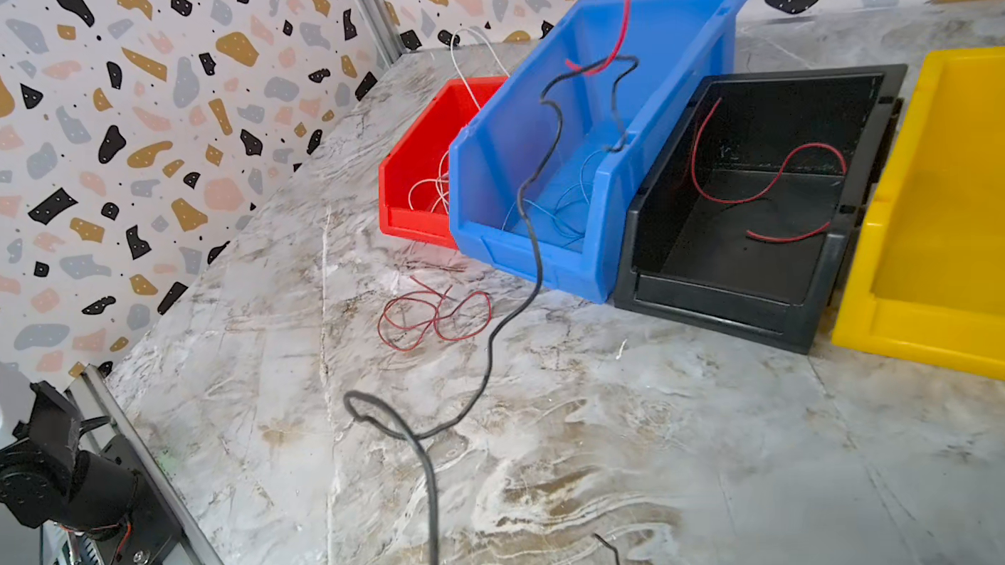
The breadth of the black bin @ (682,234) is about 13 cm.
The estimated length of the black bin @ (682,234) is 18 cm.
Between the black bin @ (682,234) and the blue bin @ (586,252), the one closer to the camera is the blue bin.
